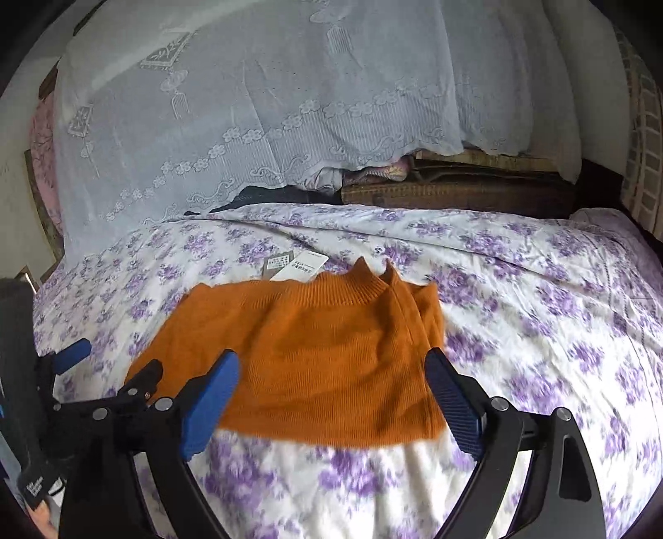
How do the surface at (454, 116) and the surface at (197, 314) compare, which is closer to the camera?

the surface at (197, 314)

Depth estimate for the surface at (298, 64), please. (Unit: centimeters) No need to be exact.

43 cm

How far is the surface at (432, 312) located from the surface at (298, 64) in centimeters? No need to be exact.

60 cm

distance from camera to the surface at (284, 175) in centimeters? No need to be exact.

61 cm

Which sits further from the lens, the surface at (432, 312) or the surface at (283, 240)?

the surface at (283, 240)

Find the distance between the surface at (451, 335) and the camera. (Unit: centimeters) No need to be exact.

23 cm

